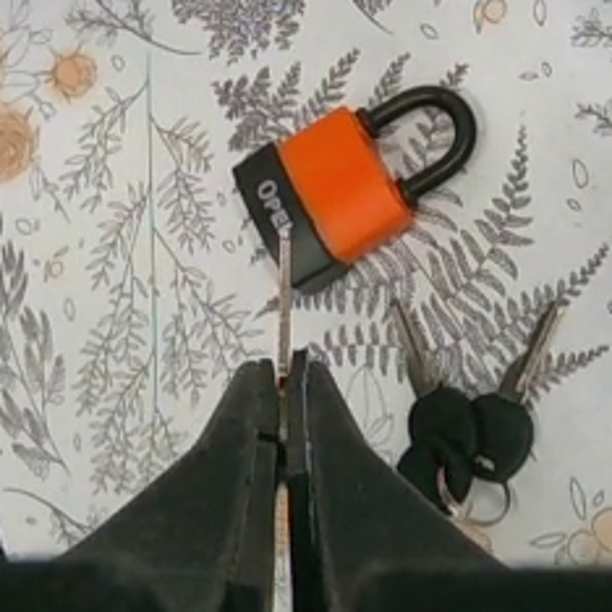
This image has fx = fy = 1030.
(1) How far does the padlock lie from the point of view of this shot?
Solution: It's 0.306 meters away.
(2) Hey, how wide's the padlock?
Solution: Somewhere near 0.041 meters.
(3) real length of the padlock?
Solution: 0.071 meters.
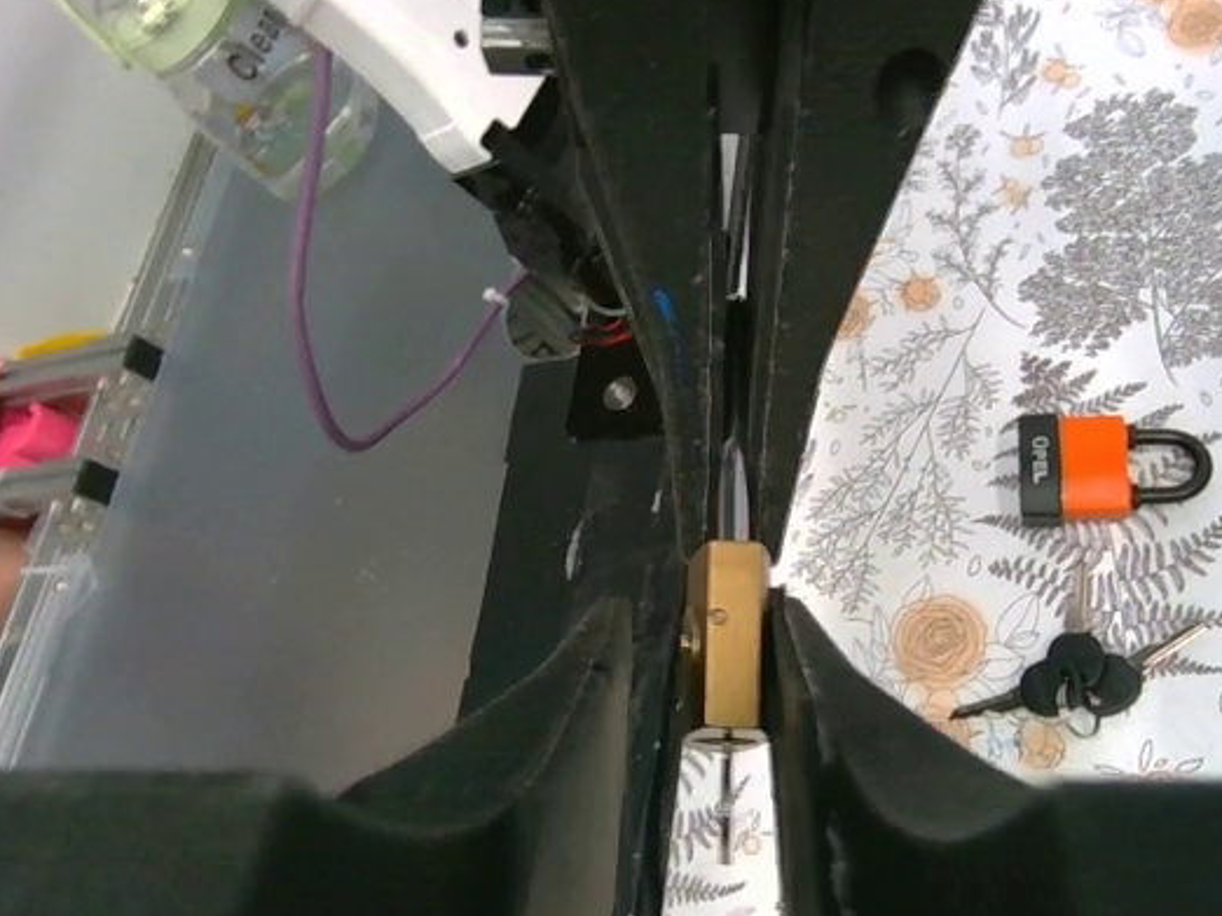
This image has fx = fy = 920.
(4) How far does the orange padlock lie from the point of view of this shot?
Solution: It's 0.367 meters away.
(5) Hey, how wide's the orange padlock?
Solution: Somewhere near 0.041 meters.
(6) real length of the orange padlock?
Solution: 0.071 meters.
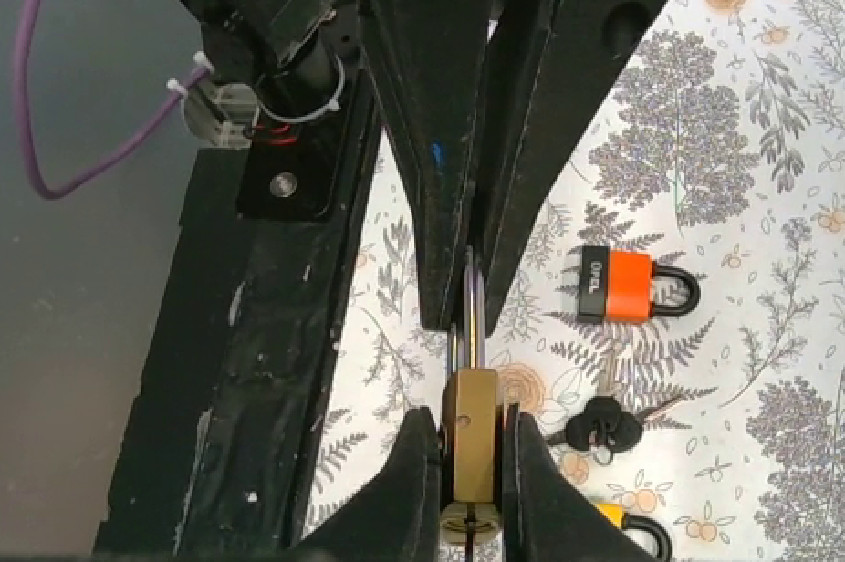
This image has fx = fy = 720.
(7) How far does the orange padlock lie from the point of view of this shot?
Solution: It's 0.420 meters away.
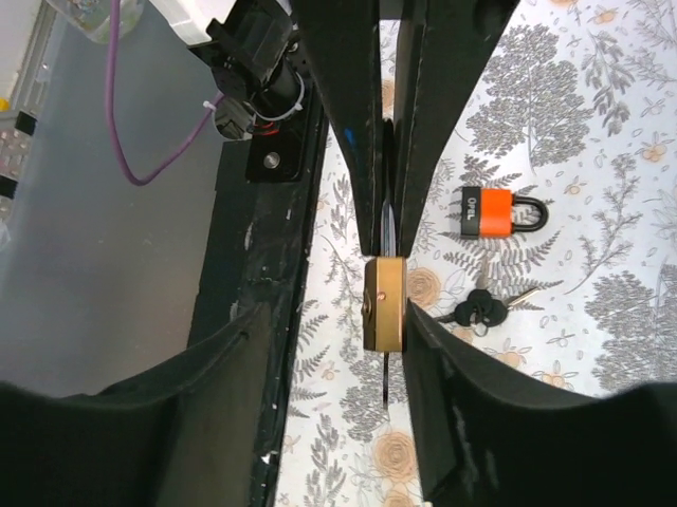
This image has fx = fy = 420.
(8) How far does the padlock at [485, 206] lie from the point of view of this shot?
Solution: It's 0.357 meters away.
